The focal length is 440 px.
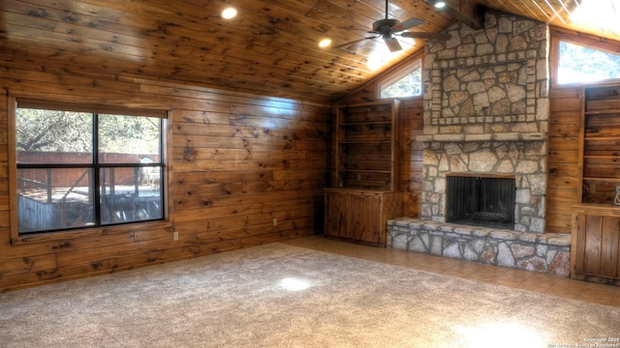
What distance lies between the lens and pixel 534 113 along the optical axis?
562 centimetres

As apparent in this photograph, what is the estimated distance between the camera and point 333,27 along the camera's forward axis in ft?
17.4

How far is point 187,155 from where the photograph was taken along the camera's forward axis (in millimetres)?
5719

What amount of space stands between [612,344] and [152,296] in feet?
12.6

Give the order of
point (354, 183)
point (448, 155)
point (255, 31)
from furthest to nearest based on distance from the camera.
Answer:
point (354, 183) > point (448, 155) > point (255, 31)

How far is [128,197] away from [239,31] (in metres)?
2.41

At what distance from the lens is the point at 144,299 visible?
415 cm

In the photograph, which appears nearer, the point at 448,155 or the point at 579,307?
the point at 579,307

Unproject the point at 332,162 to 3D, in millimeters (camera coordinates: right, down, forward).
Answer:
(402, -196, 7738)

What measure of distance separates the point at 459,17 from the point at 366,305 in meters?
3.64

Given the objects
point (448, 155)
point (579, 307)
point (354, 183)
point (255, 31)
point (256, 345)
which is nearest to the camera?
point (256, 345)

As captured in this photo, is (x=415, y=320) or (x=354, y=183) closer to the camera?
(x=415, y=320)

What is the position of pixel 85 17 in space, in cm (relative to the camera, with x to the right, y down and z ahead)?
(-201, -140, 393)

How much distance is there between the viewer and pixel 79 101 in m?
4.75

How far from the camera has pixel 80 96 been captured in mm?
4750

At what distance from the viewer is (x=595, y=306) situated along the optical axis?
13.0 ft

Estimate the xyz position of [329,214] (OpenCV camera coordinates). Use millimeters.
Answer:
(326, 659, 7195)

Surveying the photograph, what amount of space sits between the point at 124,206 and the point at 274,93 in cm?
274

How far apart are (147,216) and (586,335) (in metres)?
4.74

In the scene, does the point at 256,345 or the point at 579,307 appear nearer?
the point at 256,345

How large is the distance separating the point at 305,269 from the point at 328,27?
115 inches

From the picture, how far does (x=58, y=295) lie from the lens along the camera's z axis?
167 inches

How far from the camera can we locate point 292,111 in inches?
280
